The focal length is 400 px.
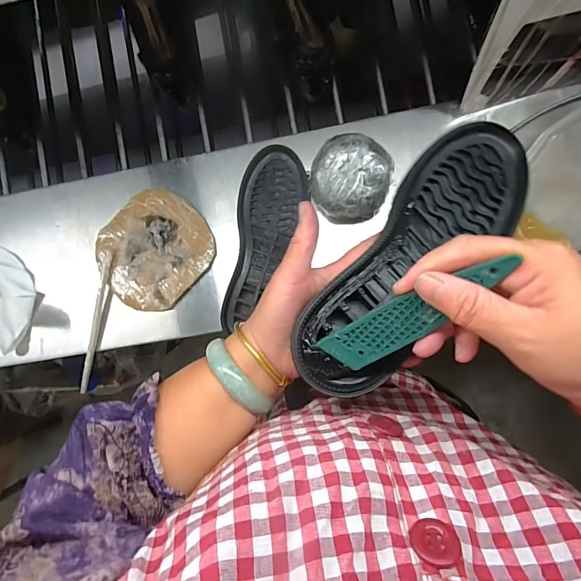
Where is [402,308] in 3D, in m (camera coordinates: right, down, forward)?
(0.064, 0.011, 0.231)

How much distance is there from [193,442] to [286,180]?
35.4cm

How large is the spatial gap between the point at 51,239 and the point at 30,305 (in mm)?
98

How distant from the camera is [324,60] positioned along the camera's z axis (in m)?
0.532

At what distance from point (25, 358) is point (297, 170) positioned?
0.463 metres

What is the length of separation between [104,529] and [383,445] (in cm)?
17.7

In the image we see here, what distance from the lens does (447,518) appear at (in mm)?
210

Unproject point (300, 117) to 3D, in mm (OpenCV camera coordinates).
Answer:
(20, -340, 792)

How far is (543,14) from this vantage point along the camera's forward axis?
34.8 cm

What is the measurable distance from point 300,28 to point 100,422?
52.5 centimetres

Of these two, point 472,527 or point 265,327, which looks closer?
point 472,527

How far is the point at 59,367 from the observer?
1.018 metres

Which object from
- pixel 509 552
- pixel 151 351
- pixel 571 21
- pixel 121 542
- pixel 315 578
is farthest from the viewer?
pixel 151 351

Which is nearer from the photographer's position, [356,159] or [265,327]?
[265,327]

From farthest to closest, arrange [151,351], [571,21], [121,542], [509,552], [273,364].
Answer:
[151,351]
[571,21]
[273,364]
[121,542]
[509,552]

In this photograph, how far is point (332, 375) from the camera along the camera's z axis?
26.7cm

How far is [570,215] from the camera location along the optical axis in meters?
0.442

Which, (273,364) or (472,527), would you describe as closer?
(472,527)

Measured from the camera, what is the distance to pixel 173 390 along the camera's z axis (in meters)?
0.301

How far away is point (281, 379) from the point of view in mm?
305

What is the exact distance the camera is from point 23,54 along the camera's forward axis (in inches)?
23.42

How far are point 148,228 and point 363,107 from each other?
0.477 meters

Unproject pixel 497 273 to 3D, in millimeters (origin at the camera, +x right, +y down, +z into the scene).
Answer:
(103, -8, 200)
